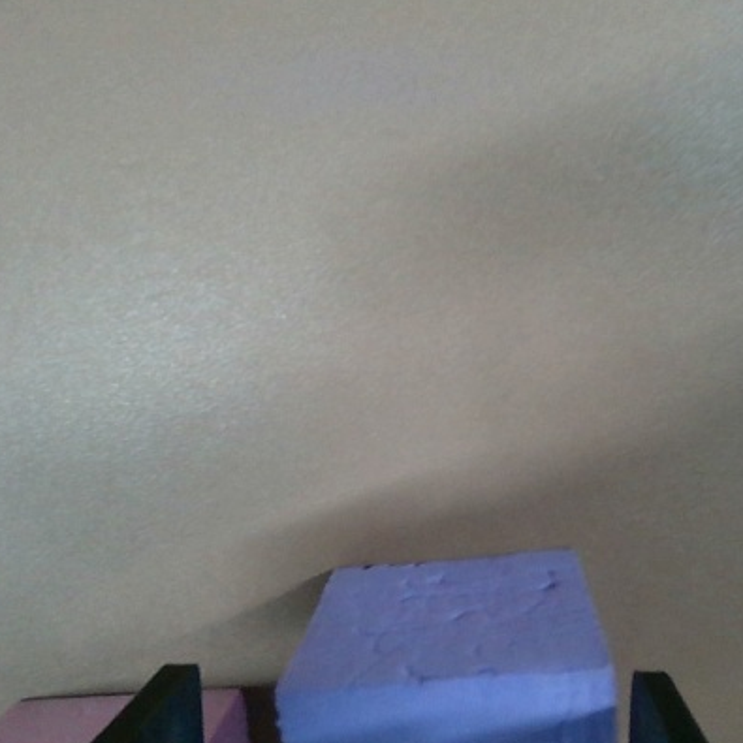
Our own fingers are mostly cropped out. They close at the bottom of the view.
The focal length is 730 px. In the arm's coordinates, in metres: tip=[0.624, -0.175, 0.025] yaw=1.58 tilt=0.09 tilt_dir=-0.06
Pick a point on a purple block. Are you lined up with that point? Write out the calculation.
Purple block: pixel (454, 696)
Spot straight below the gripper: (417, 708)
Gap right in the image ≈ 0.009 m
Gap up in the image ≈ 0.020 m
Image right, in the arm's axes = (cos(yaw), sin(yaw)) = (cos(1.58), sin(1.58)) = (-0.009, 1.000)
Image up, in the arm's axes = (-sin(yaw), cos(yaw)) = (-1.000, -0.009)
Move = gap right · image right + gap up · image up = 0.009 · (-0.009, 1.000) + 0.020 · (-1.000, -0.009) = (-0.020, 0.009) m
New position = tip + move = (0.624, -0.175) + (-0.020, 0.009) = (0.604, -0.166) m
Distance to move = √((-0.020)² + 0.009²) = 0.022 m
Lined up (within 0.02 m)? 0.022 ≥ 0.02, so no
